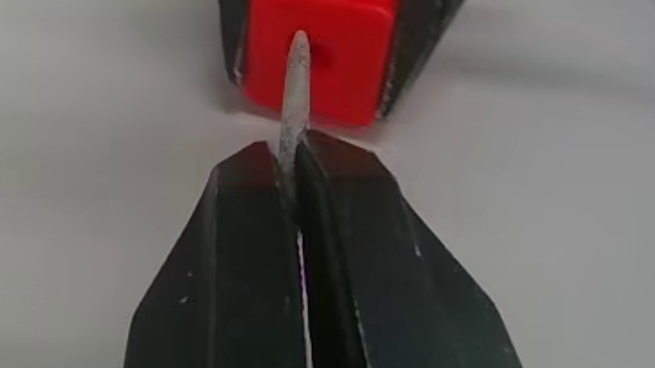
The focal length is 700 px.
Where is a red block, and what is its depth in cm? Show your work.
Pixel: (323, 25)
Endpoints: (247, 18), (393, 46)
Span in pixels = sqrt((393 - 247)**2 + (46 - 18)**2) = 149 px
Actual span ~ 3.0 cm
Distance from the camera = focal length * actual span / span in pixels = 700 * 3.0 / 149 = 14.1 cm
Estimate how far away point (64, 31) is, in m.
0.182
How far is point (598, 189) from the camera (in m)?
0.145
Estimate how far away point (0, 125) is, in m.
0.154
